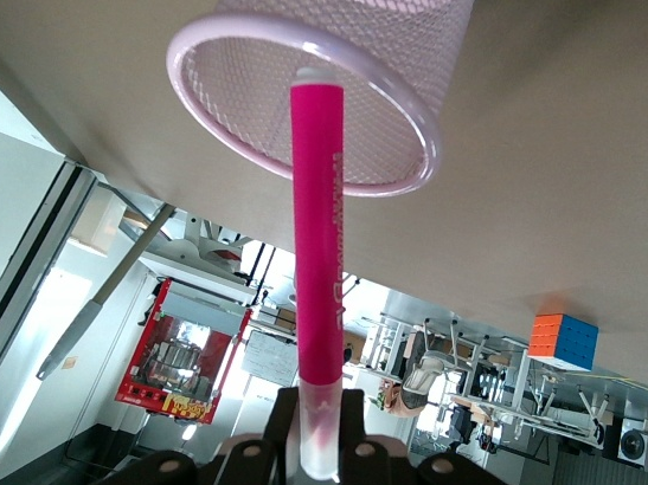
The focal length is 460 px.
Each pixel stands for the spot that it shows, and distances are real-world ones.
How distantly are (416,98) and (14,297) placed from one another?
0.787m

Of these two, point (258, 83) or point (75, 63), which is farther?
point (75, 63)

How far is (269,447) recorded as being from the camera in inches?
4.73

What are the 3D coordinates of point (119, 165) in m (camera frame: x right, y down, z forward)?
(-0.263, -0.100, 0.603)

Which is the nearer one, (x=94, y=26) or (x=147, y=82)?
(x=94, y=26)

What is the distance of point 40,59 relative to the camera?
387mm

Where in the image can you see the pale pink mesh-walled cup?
[404,118]

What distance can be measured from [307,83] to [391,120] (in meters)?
0.067

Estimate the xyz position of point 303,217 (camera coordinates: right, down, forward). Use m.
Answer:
(-0.005, -0.007, 0.121)

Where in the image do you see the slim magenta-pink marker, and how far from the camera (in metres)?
[318,265], 0.123 metres

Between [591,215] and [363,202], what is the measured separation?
0.201 meters

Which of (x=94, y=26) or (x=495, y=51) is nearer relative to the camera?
(x=495, y=51)

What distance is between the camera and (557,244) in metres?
0.388

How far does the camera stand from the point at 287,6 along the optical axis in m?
0.101

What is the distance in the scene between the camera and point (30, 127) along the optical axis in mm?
573

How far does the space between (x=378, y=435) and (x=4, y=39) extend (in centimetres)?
42.2

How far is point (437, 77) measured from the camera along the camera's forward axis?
0.123 m

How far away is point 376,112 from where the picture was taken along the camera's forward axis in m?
0.171

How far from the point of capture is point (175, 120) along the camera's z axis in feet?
1.351
